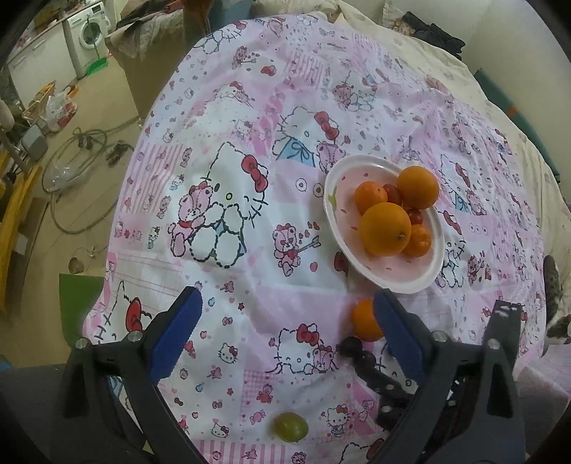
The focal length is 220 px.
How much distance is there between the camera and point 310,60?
37.2 centimetres

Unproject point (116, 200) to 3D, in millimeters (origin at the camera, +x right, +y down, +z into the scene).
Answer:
(-697, -119, 700)

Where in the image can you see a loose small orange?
(364, 320)

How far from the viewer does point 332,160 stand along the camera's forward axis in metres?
0.291

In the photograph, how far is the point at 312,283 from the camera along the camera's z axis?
0.715 feet

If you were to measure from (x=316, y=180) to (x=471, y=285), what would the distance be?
12.71 inches

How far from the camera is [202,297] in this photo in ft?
0.599

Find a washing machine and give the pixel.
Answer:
(89,32)

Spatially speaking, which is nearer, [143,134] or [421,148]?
[143,134]

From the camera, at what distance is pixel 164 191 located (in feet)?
0.738

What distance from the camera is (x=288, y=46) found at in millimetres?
355

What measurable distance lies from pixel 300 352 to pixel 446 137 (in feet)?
1.748

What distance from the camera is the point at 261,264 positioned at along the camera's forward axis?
207mm

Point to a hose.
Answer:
(52, 208)

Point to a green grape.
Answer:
(291,426)

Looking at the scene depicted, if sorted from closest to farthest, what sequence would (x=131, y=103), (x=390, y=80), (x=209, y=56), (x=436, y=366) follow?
(x=436, y=366)
(x=209, y=56)
(x=390, y=80)
(x=131, y=103)

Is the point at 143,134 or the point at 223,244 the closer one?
the point at 223,244

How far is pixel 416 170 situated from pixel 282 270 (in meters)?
0.221

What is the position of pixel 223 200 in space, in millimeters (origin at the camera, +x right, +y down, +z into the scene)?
(-64, -29, 215)

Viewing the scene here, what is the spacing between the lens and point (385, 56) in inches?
19.15

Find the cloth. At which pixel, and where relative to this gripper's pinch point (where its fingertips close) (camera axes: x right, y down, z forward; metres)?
(249,106), offset (-0.054, -0.213, 0.153)

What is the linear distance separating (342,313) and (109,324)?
266mm
